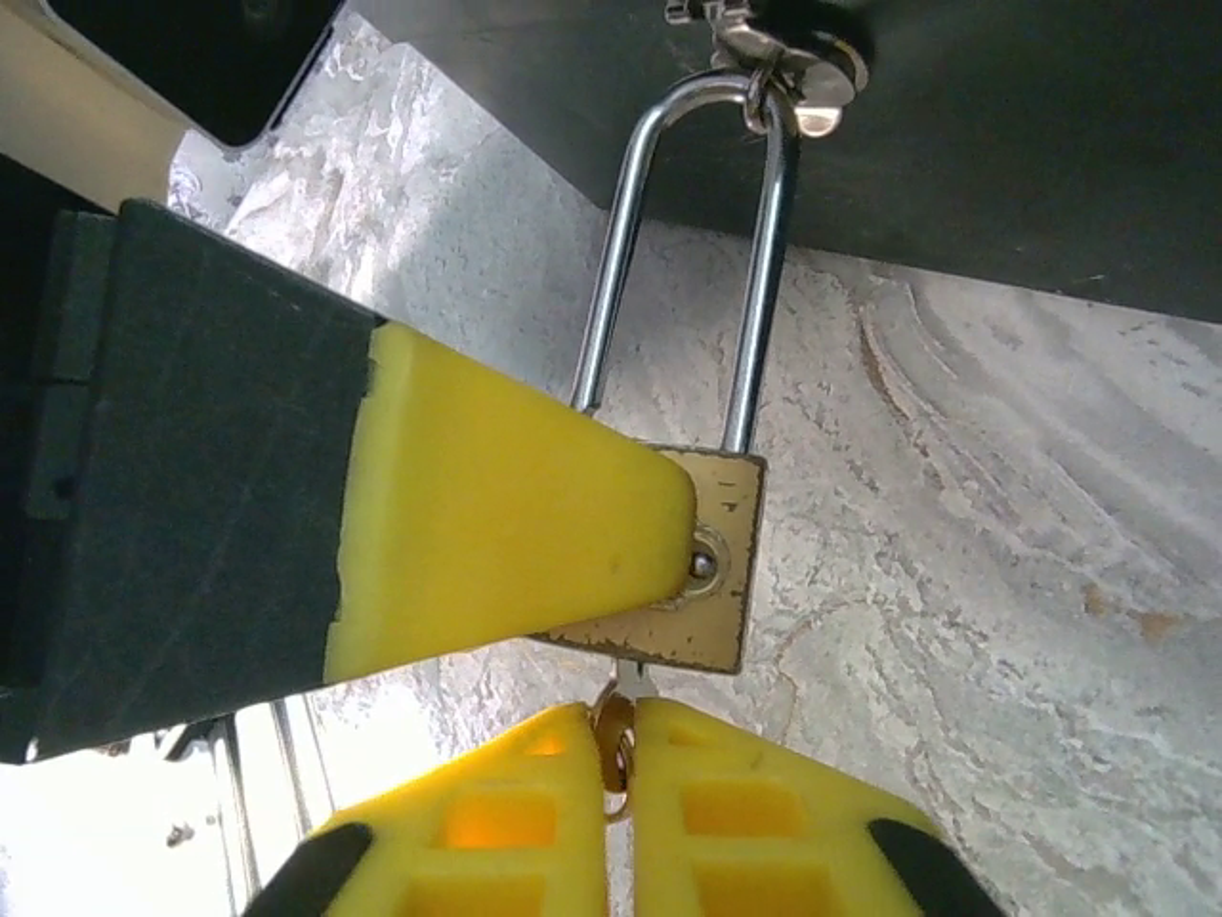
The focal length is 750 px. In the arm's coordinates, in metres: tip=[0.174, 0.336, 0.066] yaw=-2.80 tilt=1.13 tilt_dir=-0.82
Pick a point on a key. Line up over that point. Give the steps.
Key: pixel (611, 723)
Spot straight below the gripper: (622, 740)
Error right in the image ≈ 0.006 m
Error up in the image ≈ 0.000 m
Image right, in the arm's axes = (cos(yaw), sin(yaw)) = (cos(-2.80), sin(-2.80)) = (-0.942, -0.335)
Image up, in the arm's axes = (-sin(yaw), cos(yaw)) = (0.335, -0.942)
Move = error right * image right + error up * image up = 0.006 * (-0.942, -0.335) + 0.000 * (0.335, -0.942) = (-0.006, -0.002) m
Target = tip + move = (0.174, 0.336) + (-0.006, -0.002) = (0.168, 0.334) m
Length of the move = sqrt((-0.006)^2 + (-0.002)^2) = 0.006 m
Lined up before moving (within 0.02 m)? 0.006 < 0.02, so yes
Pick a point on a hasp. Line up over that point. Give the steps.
Hasp: pixel (785, 69)
Spot straight below the gripper: (622, 740)
Error right in the image ≈ 0.041 m
Error up in the image ≈ 0.081 m
Image right, in the arm's axes = (cos(yaw), sin(yaw)) = (cos(-2.80), sin(-2.80)) = (-0.942, -0.335)
Image up, in the arm's axes = (-sin(yaw), cos(yaw)) = (0.335, -0.942)
Move = error right * image right + error up * image up = 0.041 * (-0.942, -0.335) + 0.081 * (0.335, -0.942) = (-0.011, -0.090) m
Target = tip + move = (0.174, 0.336) + (-0.011, -0.090) = (0.163, 0.246) m
Length of the move = sqrt((-0.011)^2 + (-0.090)^2) = 0.091 m
Lined up before moving (within 0.02 m)? 0.091 >= 0.02, so no
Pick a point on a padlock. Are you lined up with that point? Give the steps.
Padlock: pixel (705, 554)
Spot straight below the gripper: (622, 740)
Error right in the image ≈ 0.020 m
Error up in the image ≈ 0.016 m
Image right, in the arm's axes = (cos(yaw), sin(yaw)) = (cos(-2.80), sin(-2.80)) = (-0.942, -0.335)
Image up, in the arm's axes = (-sin(yaw), cos(yaw)) = (0.335, -0.942)
Move = error right * image right + error up * image up = 0.020 * (-0.942, -0.335) + 0.016 * (0.335, -0.942) = (-0.013, -0.022) m
Target = tip + move = (0.174, 0.336) + (-0.013, -0.022) = (0.161, 0.314) m
Length of the move = sqrt((-0.013)^2 + (-0.022)^2) = 0.026 m
Lined up (within 0.02 m)? 0.026 >= 0.02, so no
